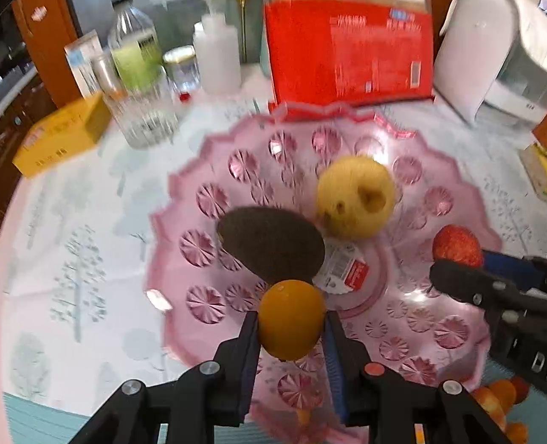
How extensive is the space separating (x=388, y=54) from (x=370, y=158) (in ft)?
0.693

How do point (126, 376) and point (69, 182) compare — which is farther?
point (69, 182)

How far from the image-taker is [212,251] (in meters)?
0.192

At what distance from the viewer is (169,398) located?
0.061 metres

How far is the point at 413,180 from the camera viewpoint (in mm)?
226

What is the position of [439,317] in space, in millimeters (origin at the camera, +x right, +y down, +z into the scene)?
(131, 72, 164)

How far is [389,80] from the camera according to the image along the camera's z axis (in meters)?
0.302

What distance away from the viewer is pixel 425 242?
0.210 metres

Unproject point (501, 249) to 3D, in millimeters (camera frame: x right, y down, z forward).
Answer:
(189, 16, 155)

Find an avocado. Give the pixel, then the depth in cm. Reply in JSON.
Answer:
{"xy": [273, 249], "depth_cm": 17.3}

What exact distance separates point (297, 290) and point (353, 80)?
0.944 feet

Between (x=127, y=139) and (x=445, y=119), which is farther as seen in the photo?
(x=445, y=119)

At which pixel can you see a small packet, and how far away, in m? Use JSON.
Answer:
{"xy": [342, 270], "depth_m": 0.217}

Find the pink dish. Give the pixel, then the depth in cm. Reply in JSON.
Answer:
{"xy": [450, 187], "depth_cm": 20.2}

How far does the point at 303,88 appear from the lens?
11.07 inches

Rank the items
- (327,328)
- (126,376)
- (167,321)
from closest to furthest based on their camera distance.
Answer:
1. (327,328)
2. (167,321)
3. (126,376)

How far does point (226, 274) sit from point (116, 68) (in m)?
0.377

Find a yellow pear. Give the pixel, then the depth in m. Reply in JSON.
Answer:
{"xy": [356, 208], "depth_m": 0.189}

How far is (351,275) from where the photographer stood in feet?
0.704

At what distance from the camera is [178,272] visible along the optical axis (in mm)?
163

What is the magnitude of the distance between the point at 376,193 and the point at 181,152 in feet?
0.744
